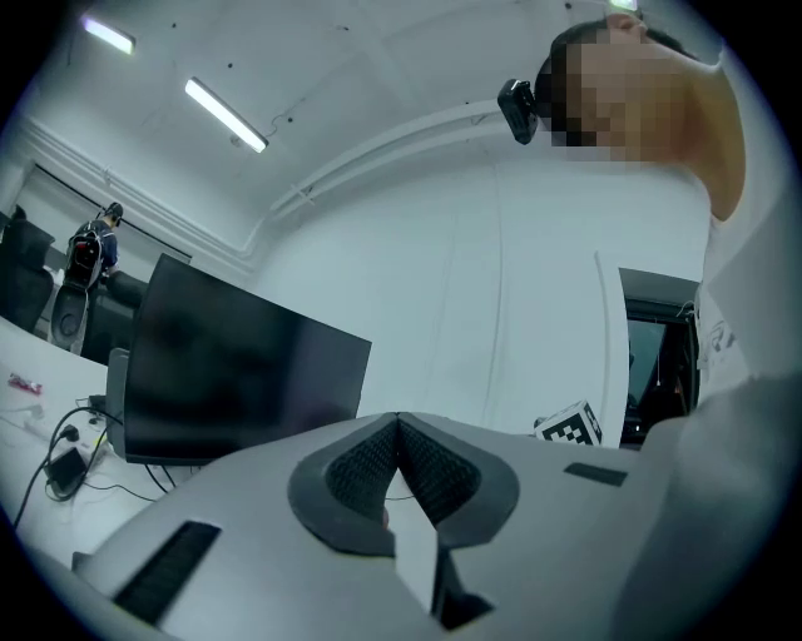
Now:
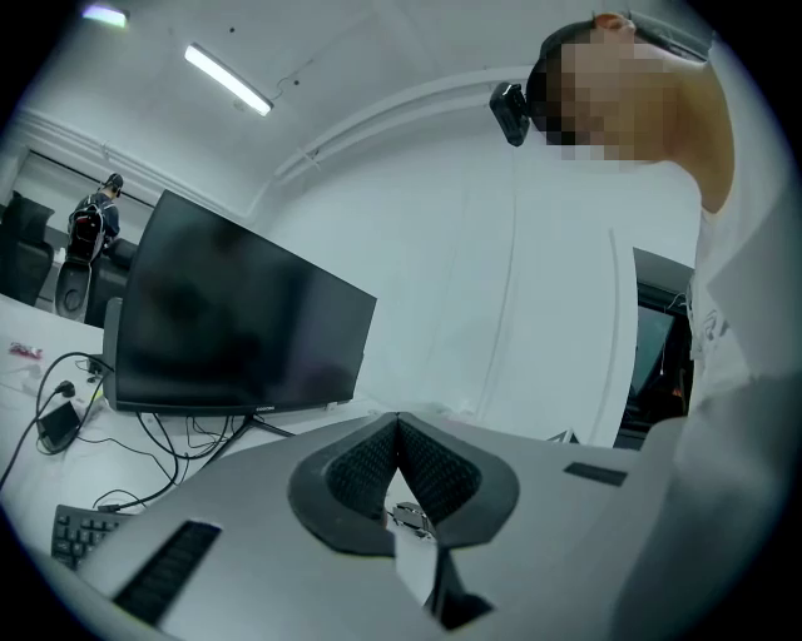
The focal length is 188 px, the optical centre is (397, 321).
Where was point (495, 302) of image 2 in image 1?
[486, 333]
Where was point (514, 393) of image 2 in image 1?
[511, 422]
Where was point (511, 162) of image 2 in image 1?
[494, 195]
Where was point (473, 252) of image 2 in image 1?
[461, 285]
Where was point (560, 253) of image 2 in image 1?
[546, 280]
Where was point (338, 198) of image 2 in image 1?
[332, 234]
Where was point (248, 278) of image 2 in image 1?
[247, 328]
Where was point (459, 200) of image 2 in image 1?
[446, 236]
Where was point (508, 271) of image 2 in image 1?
[496, 302]
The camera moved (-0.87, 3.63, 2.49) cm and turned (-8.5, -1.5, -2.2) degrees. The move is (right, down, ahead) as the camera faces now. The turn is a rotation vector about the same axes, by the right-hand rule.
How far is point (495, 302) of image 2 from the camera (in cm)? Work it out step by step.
In image 1: (486, 333)
Lens distortion: small
Corrected for the turn = (486, 333) rotated by (8.5, 1.5, 2.2) degrees = (492, 309)
Disparity in y = 309 - 302 = 7 px, too small to triangulate
Depth by eye ≈ 80.2 cm
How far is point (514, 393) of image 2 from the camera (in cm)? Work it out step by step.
In image 1: (511, 422)
Lens distortion: too large to triangulate
Depth by eye ≈ 68.6 cm
